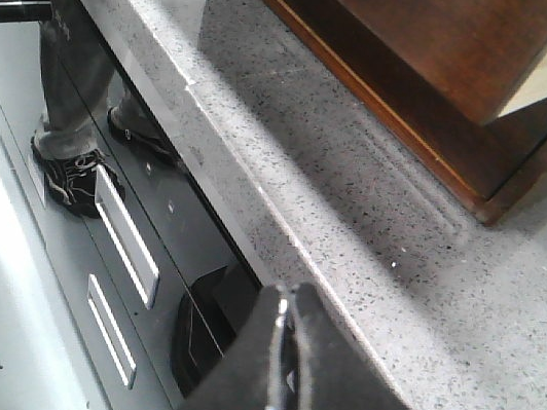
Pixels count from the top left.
Q1. Who is nearer to the camera, the drawer at (x=451, y=21) or the spot at pixel (x=205, y=136)?
A1. drawer at (x=451, y=21)

Q2. Could you estimate how far the spot at pixel (x=25, y=301) is from the camera? Give it in millimetres. Roughly is fine. Number only.
A2. 1119

Q3. Tell me which of the spot at pixel (x=335, y=27) and the spot at pixel (x=430, y=19) is more distant from the lens.
A3. spot at pixel (x=335, y=27)

Q4. need distance the spot at pixel (x=467, y=310) to the drawer at (x=451, y=21)
Give it in millimetres. Roughly is fine. Number only.
A4. 162

Q5. Work out how far the spot at pixel (x=467, y=310) is from the camera's viewpoint. Give it in millimetres. Roughly is fine. Number only.
A5. 277

